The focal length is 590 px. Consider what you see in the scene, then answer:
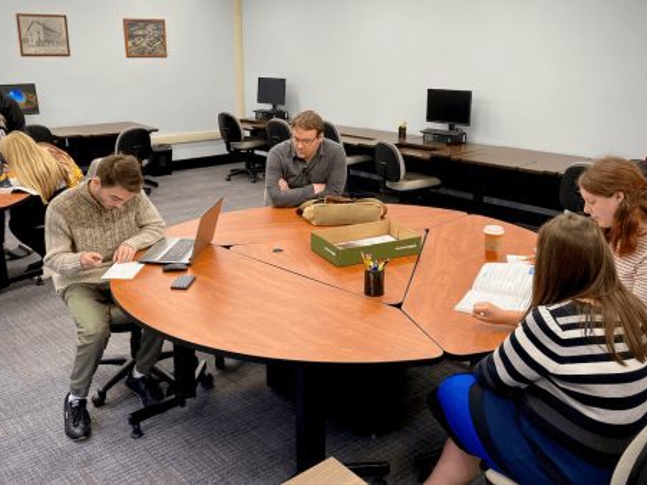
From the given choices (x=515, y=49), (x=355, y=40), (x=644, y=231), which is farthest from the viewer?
(x=355, y=40)

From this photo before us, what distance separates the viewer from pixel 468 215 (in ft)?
10.5

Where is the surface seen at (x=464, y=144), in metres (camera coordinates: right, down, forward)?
(1.37, -0.96, 5.85)

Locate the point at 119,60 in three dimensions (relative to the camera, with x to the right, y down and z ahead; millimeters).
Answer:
(-2541, -2263, 7305)

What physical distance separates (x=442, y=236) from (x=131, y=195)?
1.44 metres

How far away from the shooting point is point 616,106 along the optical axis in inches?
193

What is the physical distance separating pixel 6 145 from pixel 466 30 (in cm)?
420

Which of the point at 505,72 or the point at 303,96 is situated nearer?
the point at 505,72

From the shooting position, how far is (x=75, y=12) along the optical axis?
6.85 meters

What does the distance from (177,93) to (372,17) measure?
2.91 metres

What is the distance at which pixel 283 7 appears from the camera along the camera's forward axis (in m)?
7.64

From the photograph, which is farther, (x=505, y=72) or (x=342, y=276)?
(x=505, y=72)

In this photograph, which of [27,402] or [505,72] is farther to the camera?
[505,72]

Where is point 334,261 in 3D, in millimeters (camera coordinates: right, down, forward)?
(46, 79, 2425)

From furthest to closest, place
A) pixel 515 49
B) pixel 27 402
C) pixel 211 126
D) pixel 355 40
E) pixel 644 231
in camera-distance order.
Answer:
pixel 211 126, pixel 355 40, pixel 515 49, pixel 27 402, pixel 644 231

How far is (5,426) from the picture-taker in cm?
252

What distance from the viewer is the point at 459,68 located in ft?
19.1

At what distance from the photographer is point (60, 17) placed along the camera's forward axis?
6.75 m

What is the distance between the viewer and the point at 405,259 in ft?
8.30

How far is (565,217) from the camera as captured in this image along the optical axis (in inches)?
60.6

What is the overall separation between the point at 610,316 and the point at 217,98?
761 centimetres

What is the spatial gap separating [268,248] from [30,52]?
5.44 m

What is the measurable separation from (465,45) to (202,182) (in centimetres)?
353
